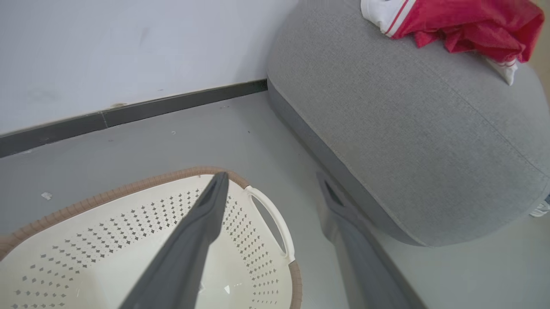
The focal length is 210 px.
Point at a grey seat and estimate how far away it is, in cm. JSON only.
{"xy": [408, 128], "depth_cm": 32.6}
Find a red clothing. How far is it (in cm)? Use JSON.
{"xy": [464, 23], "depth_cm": 26.9}
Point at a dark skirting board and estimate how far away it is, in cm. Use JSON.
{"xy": [171, 104], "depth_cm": 49.6}
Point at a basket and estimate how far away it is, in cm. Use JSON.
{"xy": [129, 231], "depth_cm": 29.9}
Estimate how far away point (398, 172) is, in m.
0.361
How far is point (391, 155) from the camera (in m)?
0.360
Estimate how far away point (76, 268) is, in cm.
27.1
